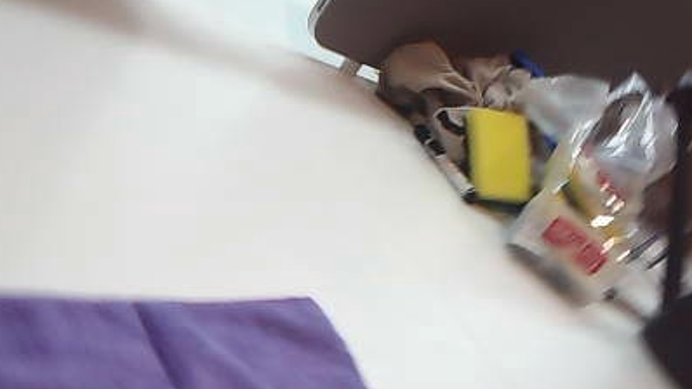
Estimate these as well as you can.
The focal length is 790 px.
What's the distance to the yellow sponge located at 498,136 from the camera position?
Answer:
91.4 cm
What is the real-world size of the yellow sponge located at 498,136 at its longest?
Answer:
11.0 cm
